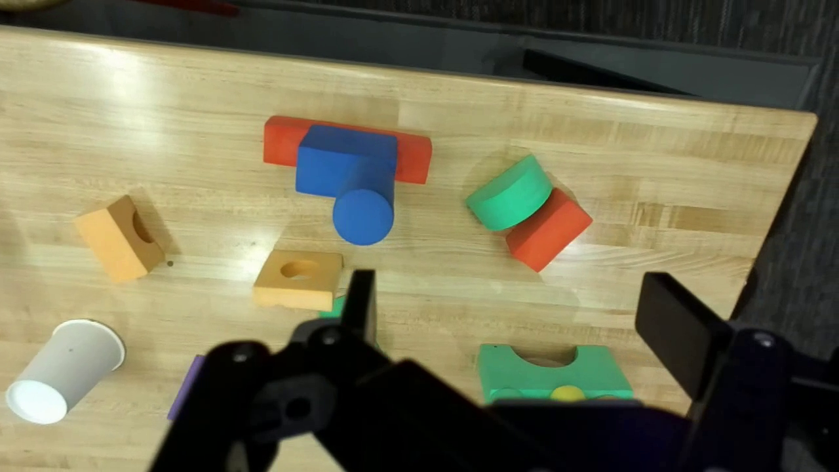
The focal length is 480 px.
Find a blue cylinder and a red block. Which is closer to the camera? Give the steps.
Blue cylinder: pixel (362, 210), depth ≈ 29.2 cm
Red block: pixel (540, 236), depth ≈ 46.9 cm
Compare the depths: 29.2 < 46.9
Closer to the camera: blue cylinder
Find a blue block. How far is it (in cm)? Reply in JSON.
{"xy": [333, 148], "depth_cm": 36.0}
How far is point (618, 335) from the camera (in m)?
0.569
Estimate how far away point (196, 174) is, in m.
0.475
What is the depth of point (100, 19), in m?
1.339
